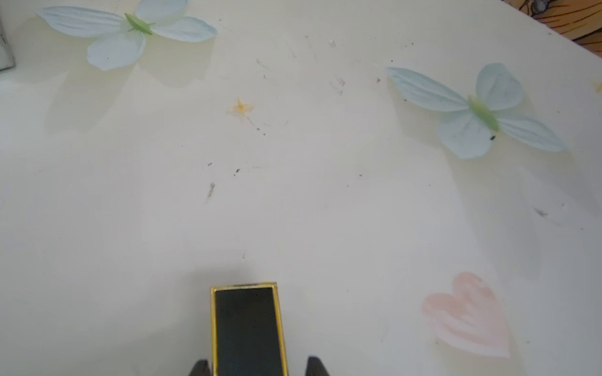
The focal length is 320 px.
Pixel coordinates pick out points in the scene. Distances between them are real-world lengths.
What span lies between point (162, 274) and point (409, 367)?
0.10 meters

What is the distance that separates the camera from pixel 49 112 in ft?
0.52

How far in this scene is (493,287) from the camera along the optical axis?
0.517 ft

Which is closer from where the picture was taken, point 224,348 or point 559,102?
point 224,348

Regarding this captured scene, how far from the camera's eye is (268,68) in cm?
21.8

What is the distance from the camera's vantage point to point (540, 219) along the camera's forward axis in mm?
190

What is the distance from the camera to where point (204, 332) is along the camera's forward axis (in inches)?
4.58

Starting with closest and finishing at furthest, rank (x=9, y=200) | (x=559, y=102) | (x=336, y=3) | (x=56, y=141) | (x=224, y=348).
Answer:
(x=224, y=348), (x=9, y=200), (x=56, y=141), (x=559, y=102), (x=336, y=3)

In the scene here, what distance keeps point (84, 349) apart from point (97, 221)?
5.0 cm

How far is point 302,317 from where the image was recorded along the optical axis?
12.8 centimetres

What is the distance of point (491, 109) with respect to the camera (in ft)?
0.80

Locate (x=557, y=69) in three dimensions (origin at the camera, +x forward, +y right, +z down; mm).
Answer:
(291, 204, -89)

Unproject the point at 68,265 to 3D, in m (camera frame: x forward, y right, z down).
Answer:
(0.117, -0.094, 0.029)

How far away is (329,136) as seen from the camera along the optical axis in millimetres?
193

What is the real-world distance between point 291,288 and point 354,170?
7.5 centimetres

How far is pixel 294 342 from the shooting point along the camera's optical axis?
0.12 meters

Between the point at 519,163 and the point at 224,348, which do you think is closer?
the point at 224,348

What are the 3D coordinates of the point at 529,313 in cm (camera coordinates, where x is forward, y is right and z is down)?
(15.4, 9.9, 5.2)

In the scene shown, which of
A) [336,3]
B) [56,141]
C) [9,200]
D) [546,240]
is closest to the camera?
[9,200]

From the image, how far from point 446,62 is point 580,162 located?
0.11m

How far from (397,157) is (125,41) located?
0.19m

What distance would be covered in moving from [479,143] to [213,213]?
17.2 centimetres

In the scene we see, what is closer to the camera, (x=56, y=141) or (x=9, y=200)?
(x=9, y=200)
